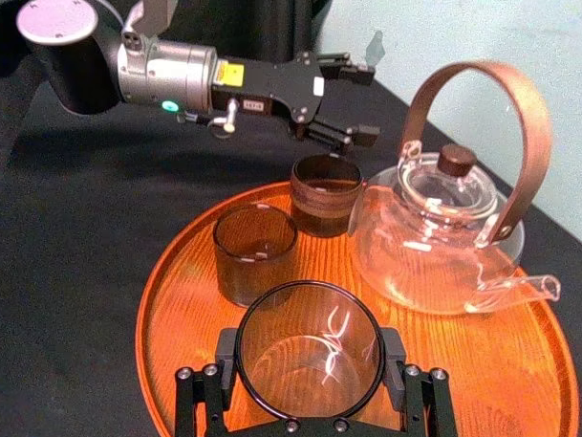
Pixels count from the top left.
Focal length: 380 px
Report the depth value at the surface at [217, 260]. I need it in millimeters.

Maybe 296 mm.

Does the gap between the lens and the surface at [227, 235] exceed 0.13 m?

yes

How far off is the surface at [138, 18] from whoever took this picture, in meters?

About 0.29 m.

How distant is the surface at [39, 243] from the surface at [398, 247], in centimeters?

I get 33 cm.

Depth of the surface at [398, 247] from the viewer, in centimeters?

Roughly 30 cm from the viewpoint.

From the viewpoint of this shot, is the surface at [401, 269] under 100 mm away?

no

